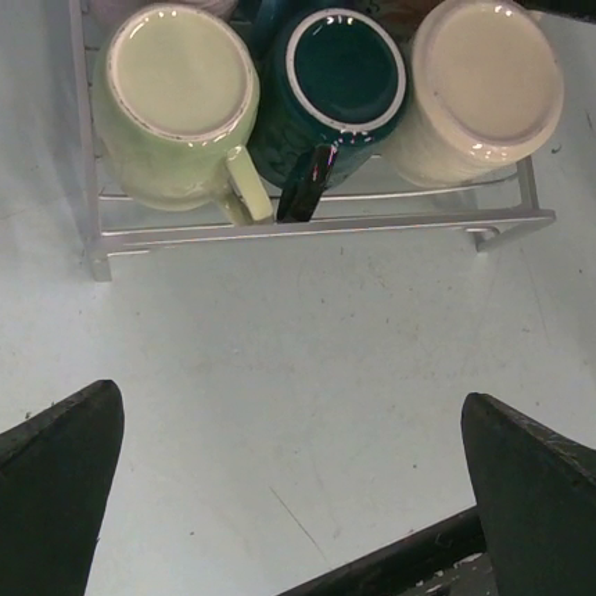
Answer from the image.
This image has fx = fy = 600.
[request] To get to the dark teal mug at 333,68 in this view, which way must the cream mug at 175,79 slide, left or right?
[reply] right
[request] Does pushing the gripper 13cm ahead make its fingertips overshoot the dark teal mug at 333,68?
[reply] nope
